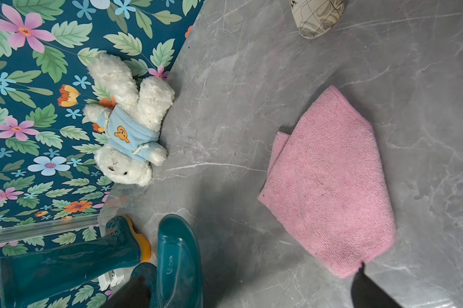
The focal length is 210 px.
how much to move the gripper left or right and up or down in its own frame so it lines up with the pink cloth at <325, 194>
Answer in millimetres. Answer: 99 right, then 57 down
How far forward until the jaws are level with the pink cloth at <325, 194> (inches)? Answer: 6.0
